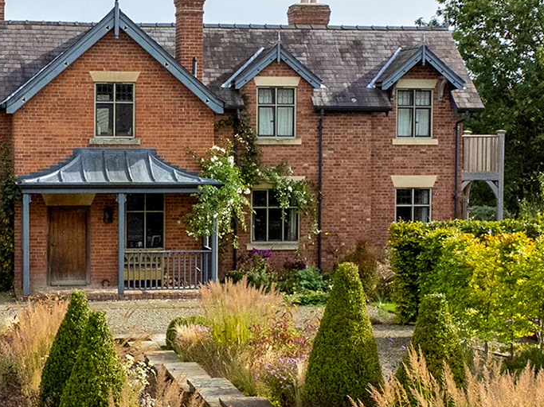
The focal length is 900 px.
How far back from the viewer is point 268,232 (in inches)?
909

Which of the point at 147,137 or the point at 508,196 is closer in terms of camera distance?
the point at 147,137

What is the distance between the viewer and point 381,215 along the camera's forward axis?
78.4 ft

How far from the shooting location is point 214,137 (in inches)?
895

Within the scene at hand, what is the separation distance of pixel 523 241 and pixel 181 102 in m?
11.0

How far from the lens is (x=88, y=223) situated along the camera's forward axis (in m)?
21.8

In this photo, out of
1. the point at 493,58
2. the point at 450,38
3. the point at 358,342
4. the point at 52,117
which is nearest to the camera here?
the point at 358,342

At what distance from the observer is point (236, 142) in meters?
22.9

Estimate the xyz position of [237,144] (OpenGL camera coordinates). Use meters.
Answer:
(-0.87, 1.51, -22.88)

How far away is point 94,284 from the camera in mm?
21669

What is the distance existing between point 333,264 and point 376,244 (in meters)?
1.33

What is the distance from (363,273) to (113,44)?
8089 mm

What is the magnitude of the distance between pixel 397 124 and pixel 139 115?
688cm

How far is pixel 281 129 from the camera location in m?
23.1

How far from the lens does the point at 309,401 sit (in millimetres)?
9550

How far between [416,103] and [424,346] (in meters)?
16.5

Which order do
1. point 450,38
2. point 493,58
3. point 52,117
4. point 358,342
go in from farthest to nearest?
point 493,58 > point 450,38 > point 52,117 > point 358,342

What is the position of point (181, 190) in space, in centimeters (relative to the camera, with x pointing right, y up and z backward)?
(-211, 30, -2081)

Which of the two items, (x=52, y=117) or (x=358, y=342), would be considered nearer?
(x=358, y=342)

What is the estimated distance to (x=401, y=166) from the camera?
941 inches

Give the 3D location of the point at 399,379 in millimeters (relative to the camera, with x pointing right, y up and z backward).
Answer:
(1144, -1588, -8295)

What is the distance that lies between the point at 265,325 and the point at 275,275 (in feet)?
31.9

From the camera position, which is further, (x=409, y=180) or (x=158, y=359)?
(x=409, y=180)
